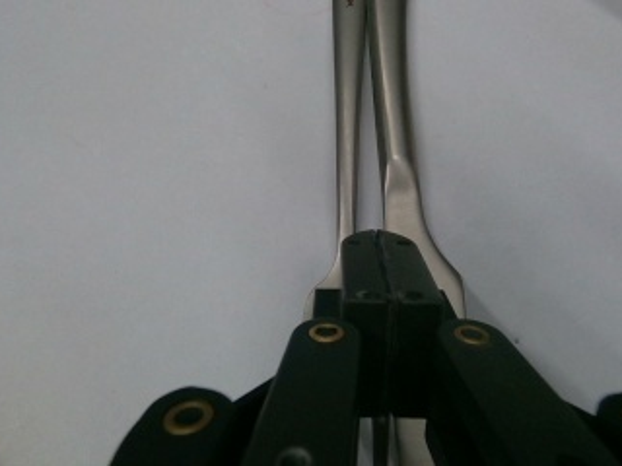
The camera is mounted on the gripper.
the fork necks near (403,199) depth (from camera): 0.123 meters
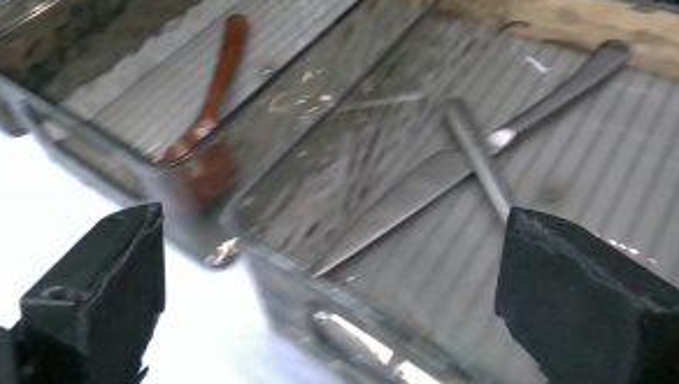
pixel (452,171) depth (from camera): 0.265 meters
